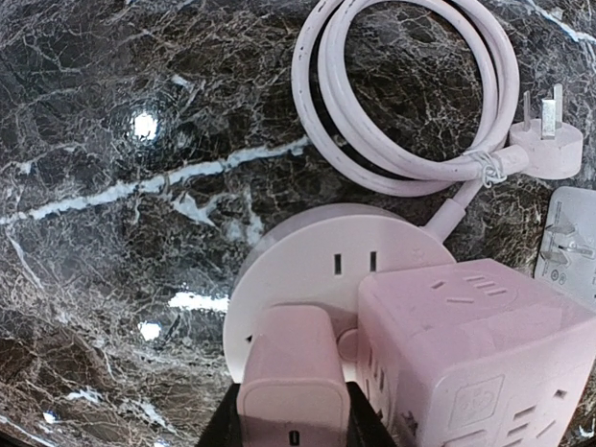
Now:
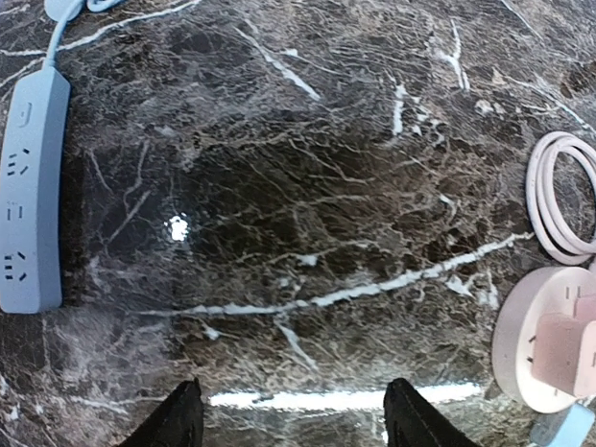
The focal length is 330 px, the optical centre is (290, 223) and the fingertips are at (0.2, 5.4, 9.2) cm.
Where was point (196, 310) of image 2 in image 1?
out of view
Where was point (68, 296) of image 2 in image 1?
out of view
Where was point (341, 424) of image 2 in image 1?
[76, 354]
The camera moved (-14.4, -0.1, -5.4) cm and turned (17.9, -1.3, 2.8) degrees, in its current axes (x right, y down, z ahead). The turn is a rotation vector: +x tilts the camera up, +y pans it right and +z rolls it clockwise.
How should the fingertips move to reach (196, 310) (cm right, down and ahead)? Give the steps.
Same point in image 1: out of view, so can't triangulate
Depth by eye ≈ 18.4 cm
Right of the camera ≈ -5.5 cm
Down from the camera ≈ 5.1 cm
From the fingertips = (right, down, depth) - fingertips = (-5.5, 5.1, 18.4) - (0.2, 5.4, 9.2) = (-5.7, -0.3, 9.2) cm
Is that point where the fingertips would close? no
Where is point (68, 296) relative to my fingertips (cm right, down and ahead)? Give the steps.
Same point in image 1: out of view, so can't triangulate
Depth by eye ≈ 18.3 cm
Right of the camera ≈ -14.9 cm
Down from the camera ≈ 4.9 cm
From the fingertips = (right, down, depth) - fingertips = (-14.9, 4.9, 18.3) - (0.2, 5.4, 9.2) = (-15.1, -0.5, 9.1) cm
Is that point where the fingertips would close? no
